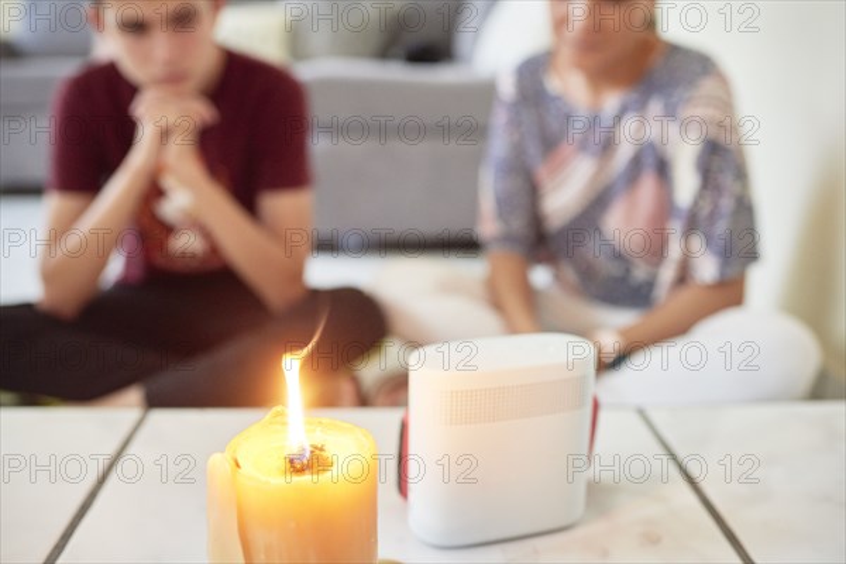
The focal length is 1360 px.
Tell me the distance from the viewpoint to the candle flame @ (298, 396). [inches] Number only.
25.0
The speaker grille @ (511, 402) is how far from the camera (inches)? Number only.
29.6
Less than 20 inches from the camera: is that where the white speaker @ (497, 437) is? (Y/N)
N
